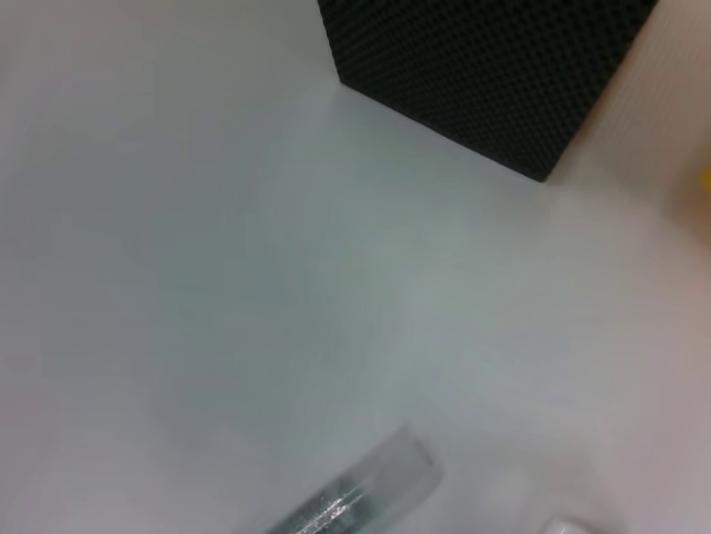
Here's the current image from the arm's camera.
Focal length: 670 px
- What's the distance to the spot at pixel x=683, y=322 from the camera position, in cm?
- 18.9 centimetres
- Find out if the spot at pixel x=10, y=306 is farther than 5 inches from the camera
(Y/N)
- Y
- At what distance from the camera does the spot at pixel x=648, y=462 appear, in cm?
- 18.3 centimetres
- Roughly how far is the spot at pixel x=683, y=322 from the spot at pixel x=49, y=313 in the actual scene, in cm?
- 18.5 centimetres
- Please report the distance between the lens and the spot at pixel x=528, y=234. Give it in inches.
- 7.8 inches
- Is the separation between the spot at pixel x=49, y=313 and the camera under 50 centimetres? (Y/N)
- Y
